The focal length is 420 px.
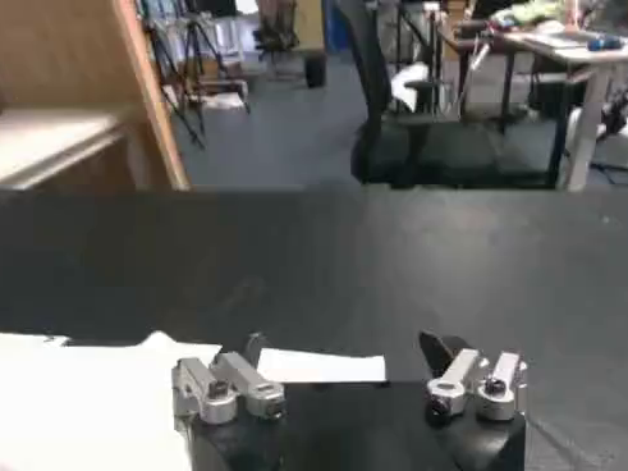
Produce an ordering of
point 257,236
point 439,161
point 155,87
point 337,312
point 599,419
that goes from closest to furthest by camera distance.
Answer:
point 599,419 → point 337,312 → point 257,236 → point 155,87 → point 439,161

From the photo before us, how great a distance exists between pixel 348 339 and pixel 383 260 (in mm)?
116

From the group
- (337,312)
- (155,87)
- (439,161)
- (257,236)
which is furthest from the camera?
(439,161)

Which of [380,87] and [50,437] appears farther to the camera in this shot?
[380,87]

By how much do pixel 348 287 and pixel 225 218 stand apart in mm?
216

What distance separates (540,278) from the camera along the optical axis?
369mm

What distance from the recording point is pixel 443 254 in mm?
419

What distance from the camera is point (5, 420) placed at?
286 millimetres

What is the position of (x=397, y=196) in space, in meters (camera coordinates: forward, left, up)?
(0.538, -0.108, 0.050)

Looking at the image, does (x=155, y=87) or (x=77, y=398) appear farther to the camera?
(x=155, y=87)

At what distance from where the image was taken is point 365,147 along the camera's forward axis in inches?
66.23

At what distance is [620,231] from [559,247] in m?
0.08

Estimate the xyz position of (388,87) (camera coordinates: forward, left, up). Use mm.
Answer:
(1666, -298, 589)

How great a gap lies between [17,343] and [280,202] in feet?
1.05

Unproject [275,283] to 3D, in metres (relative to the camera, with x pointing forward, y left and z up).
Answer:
(0.406, 0.037, -0.047)

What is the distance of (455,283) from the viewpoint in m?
0.38

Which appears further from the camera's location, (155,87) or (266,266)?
(155,87)

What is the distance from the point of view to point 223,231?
50.6 centimetres

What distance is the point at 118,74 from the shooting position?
4.394 feet

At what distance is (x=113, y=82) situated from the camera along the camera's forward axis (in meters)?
1.35

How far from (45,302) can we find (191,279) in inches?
5.63

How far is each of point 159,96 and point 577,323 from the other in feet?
3.75

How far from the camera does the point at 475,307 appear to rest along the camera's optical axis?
1.136ft
